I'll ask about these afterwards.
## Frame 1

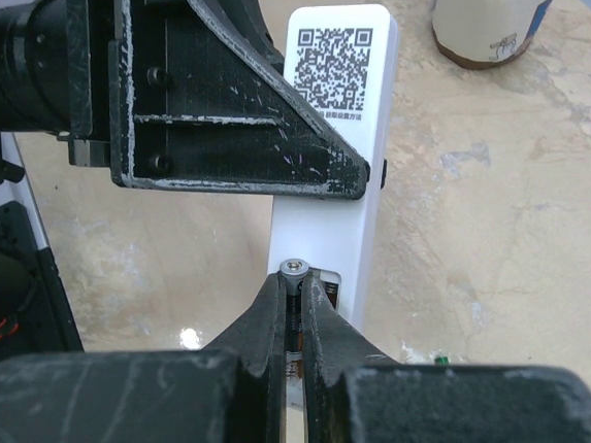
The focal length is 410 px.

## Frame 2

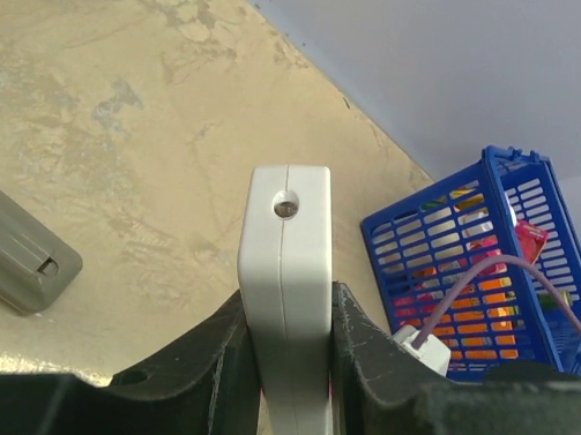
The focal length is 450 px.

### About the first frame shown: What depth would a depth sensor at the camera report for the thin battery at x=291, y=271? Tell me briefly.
It's roughly 138 mm from the lens.

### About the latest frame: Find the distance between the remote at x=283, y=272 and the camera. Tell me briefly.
Its depth is about 92 mm.

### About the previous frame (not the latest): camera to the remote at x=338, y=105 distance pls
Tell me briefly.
I'd estimate 134 mm.

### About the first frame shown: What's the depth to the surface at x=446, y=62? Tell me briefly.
Estimated at 489 mm.

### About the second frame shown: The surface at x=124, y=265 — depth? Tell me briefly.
Around 359 mm.

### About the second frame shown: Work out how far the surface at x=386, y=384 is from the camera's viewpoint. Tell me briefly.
70 mm.

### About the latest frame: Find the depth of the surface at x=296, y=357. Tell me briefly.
Roughly 113 mm from the viewpoint.

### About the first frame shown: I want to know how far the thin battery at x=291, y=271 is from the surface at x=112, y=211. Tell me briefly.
I'd say 362 mm.

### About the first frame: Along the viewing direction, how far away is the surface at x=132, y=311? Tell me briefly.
Its depth is about 396 mm.

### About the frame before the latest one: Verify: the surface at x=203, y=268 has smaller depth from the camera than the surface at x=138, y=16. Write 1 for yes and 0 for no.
0

